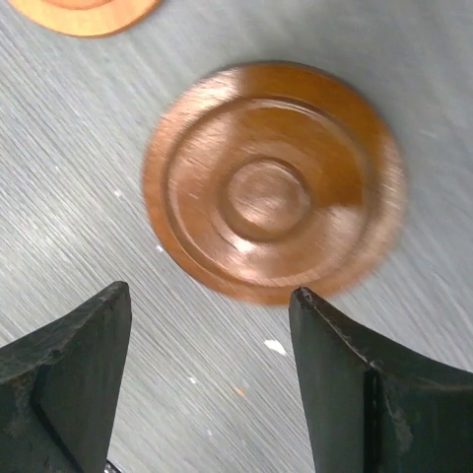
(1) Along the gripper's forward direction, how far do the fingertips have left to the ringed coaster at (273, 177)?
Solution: 51 millimeters
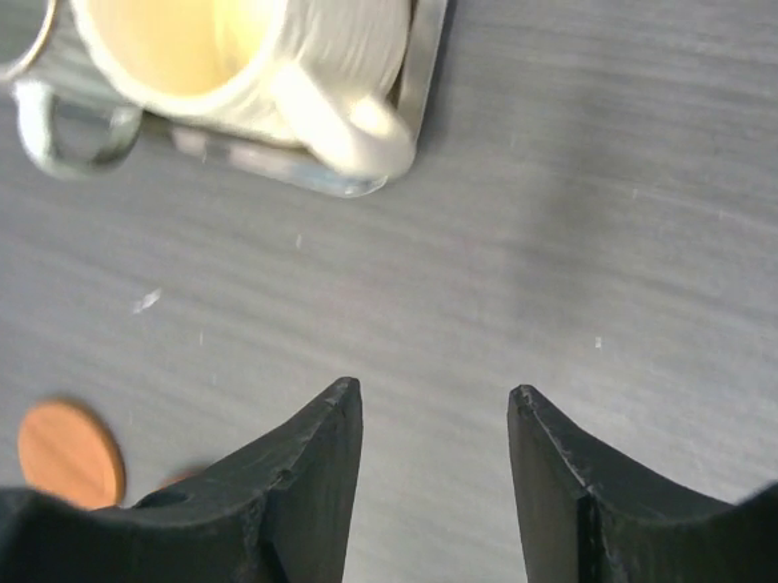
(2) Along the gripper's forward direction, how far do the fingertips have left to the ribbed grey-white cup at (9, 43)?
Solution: 154 millimeters
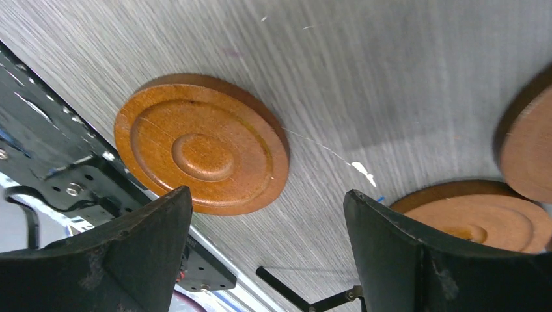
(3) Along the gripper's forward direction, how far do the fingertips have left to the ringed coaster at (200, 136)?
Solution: 38 millimeters
